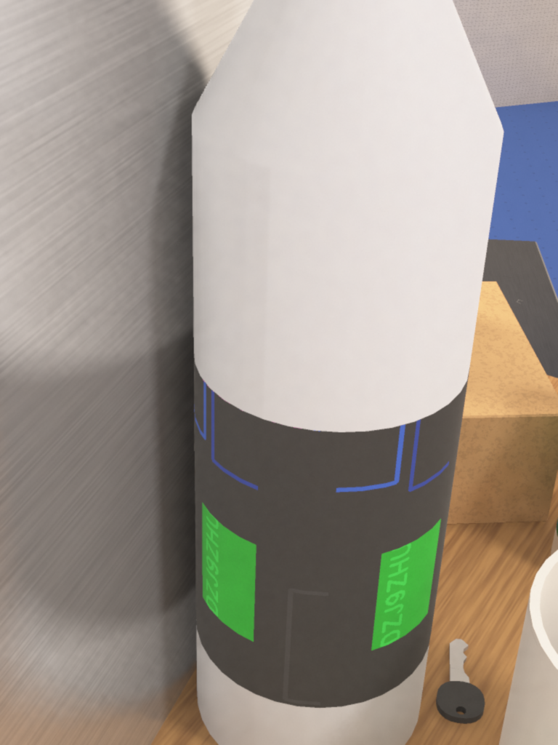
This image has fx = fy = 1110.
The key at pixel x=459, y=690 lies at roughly 437 millimeters from the camera.
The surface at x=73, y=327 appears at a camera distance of 285 millimeters.
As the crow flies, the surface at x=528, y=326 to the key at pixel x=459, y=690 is 312 millimeters.
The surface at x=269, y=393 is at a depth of 318 millimeters.
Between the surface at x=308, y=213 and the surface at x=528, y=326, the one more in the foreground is the surface at x=308, y=213.
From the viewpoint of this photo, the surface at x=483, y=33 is 3721 millimeters away.
